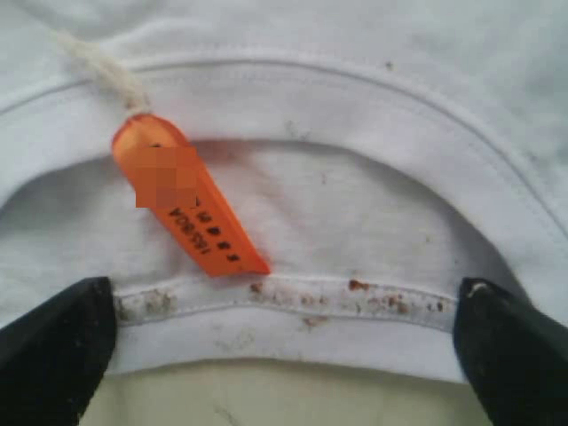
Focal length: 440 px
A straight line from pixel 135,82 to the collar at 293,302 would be 3 inches long.
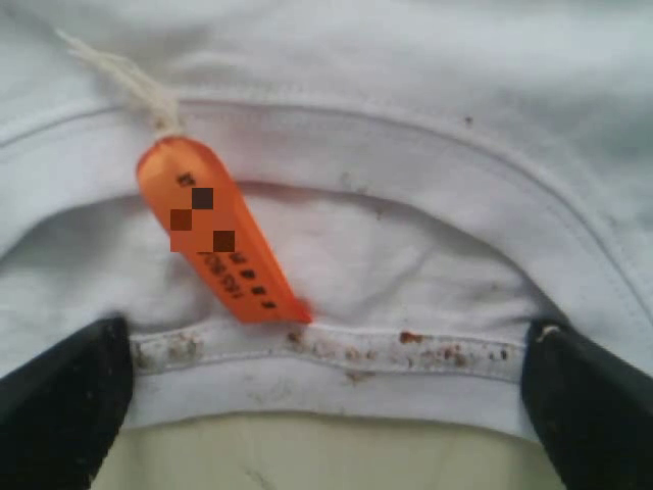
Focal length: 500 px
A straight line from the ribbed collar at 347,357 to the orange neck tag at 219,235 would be 2 inches long.
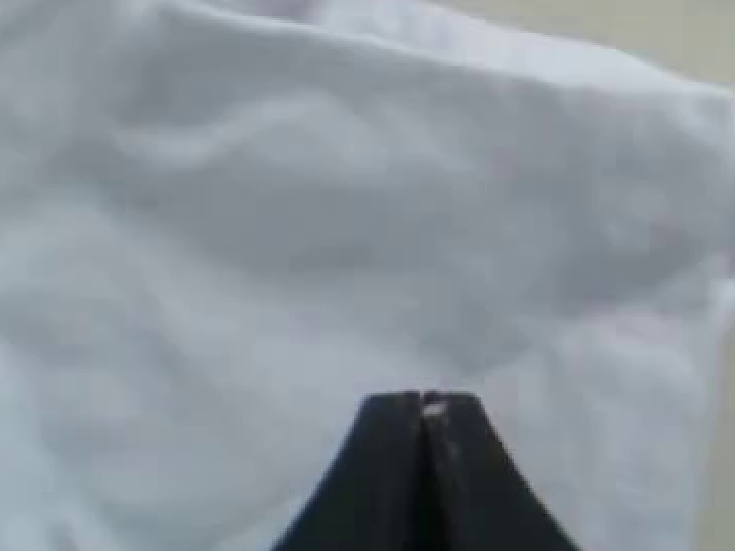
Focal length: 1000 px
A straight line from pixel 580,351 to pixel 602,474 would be 1 inch long.
